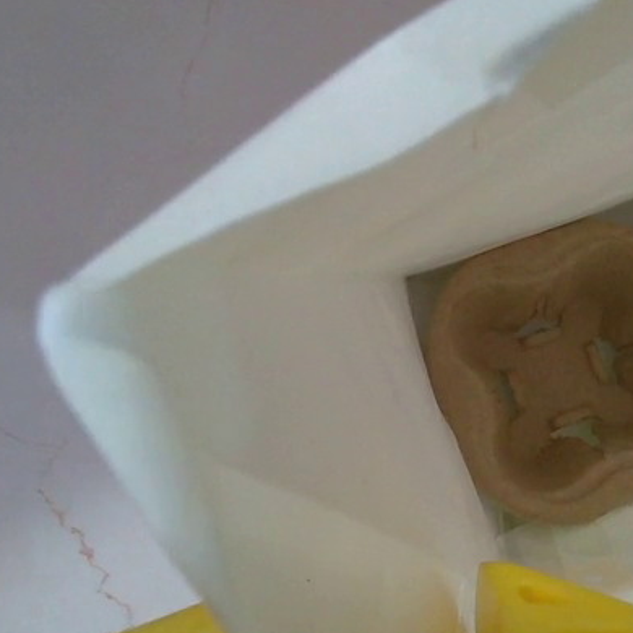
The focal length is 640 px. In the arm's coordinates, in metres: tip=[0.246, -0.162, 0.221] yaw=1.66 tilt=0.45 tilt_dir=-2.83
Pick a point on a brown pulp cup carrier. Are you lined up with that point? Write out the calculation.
Brown pulp cup carrier: pixel (598, 349)
Spot straight below the gripper: (444, 448)
Gap right in the picture: about 0.064 m
Gap up in the picture: about 0.035 m
Picture right, in the arm's axes = (cos(yaw), sin(yaw)) = (cos(1.66), sin(1.66)) = (-0.089, 0.996)
Picture up, in the arm's axes = (-sin(yaw), cos(yaw)) = (-0.996, -0.089)
Move = gap right * picture right + gap up * picture up = 0.064 * (-0.089, 0.996) + 0.035 * (-0.996, -0.089) = (-0.041, 0.061) m
Target = tip + move = (0.246, -0.162) + (-0.041, 0.061) = (0.205, -0.101) m
Length of the move = sqrt((-0.041)^2 + 0.061^2) = 0.073 m
Lined up (within 0.02 m)? 0.073 >= 0.02, so no
